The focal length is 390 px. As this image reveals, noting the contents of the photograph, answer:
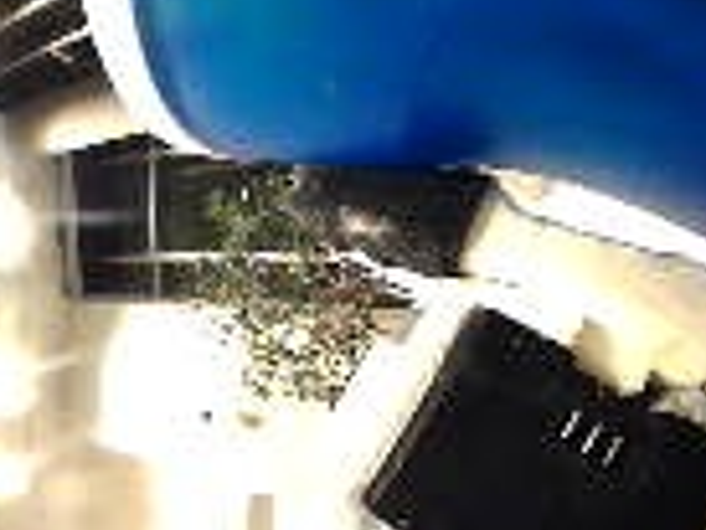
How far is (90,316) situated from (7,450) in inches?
60.53

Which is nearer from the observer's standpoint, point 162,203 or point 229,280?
point 229,280

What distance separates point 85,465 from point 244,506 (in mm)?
1858

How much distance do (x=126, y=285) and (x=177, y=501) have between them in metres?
2.127

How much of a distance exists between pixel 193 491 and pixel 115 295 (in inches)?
79.01

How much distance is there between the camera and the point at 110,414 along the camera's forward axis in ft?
10.074

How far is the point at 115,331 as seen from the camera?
3.249 metres

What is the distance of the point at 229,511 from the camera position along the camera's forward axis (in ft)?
9.227

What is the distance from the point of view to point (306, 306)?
2.099 m

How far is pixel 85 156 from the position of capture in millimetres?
3506

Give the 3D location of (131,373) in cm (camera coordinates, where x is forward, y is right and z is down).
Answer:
(313.3, -202.7, 92.8)

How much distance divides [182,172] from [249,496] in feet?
9.858

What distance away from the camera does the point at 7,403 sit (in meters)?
2.488

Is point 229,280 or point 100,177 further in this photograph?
point 100,177

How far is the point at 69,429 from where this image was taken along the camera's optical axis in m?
3.090

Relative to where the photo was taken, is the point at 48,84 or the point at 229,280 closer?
the point at 229,280

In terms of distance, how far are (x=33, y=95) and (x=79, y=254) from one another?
1670 mm

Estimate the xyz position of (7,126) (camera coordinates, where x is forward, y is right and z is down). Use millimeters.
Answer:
(2672, -2954, -1460)

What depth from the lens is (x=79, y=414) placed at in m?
3.105

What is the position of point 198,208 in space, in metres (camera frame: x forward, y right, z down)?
(3.365, -1.347, -0.547)

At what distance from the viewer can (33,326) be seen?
2.889 meters
